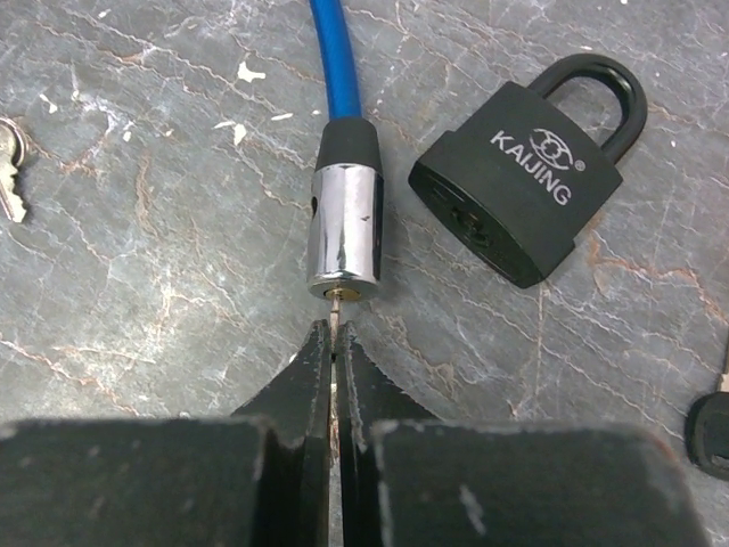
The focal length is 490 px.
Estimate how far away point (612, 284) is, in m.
0.179
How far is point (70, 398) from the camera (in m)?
0.169
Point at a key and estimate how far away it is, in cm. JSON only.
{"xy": [727, 422], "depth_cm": 16.5}
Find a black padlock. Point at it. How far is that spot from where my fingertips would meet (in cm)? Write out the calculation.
Where the fingertips would meet: at (335, 330), depth: about 15.0 cm
Black padlock: at (515, 177), depth: about 15.6 cm
Ahead = object depth - fingertip depth = 15.6 - 15.0 = 0.6 cm
Right of the fingertips: about 5.7 cm
Down from the fingertips: about -4.8 cm
Total distance = sqrt(ahead^2 + right^2 + down^2) = sqrt(0.6^2 + 5.7^2 + (-4.8)^2) = 7.5 cm
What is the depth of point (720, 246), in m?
0.182
